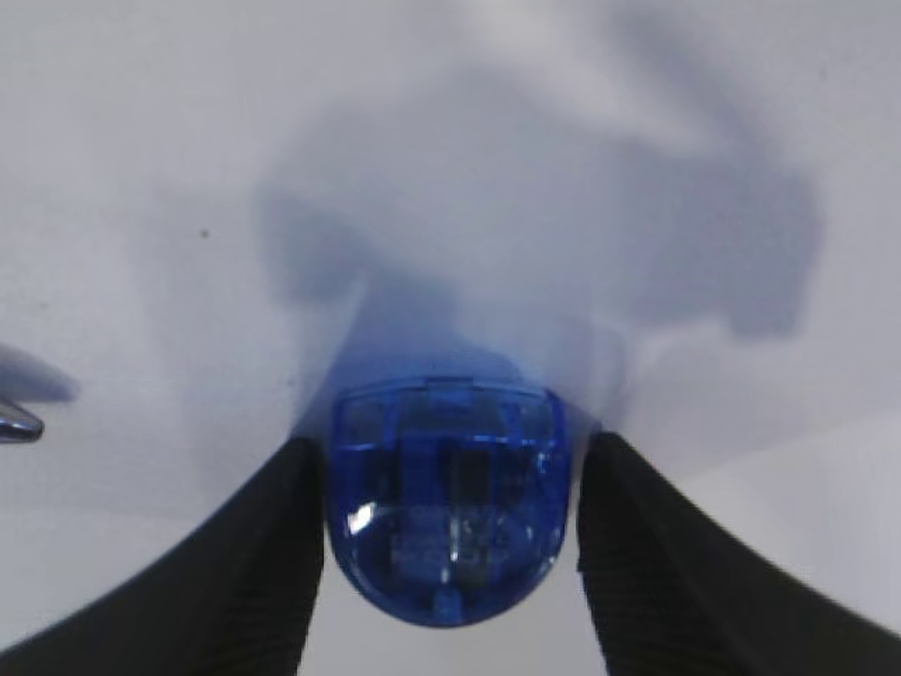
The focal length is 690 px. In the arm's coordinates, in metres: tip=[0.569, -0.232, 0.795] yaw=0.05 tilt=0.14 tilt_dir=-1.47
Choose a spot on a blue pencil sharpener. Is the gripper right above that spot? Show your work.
Blue pencil sharpener: pixel (448, 496)
Going straight down, the gripper lands at: (446, 455)
Error right in the image ≈ 0.000 m
Error up in the image ≈ 0.010 m, after correcting for the viewing angle (in raw pixels, the point is below the landing spot)
Image right, in the arm's axes = (cos(yaw), sin(yaw)) = (cos(0.05), sin(0.05)) = (0.999, 0.050)
Image up, in the arm's axes = (-sin(yaw), cos(yaw)) = (-0.050, 0.999)
Move = error right × image right + error up × image up = 0.000 × (0.999, 0.050) + 0.010 × (-0.050, 0.999) = (-0.001, 0.010) m
Goal = tip + move = (0.569, -0.232) + (-0.001, 0.010) = (0.568, -0.222) m
Distance to move = √((-0.001)² + 0.010²) = 0.010 m
Lined up (within 0.02 m)? 0.010 < 0.02, so yes
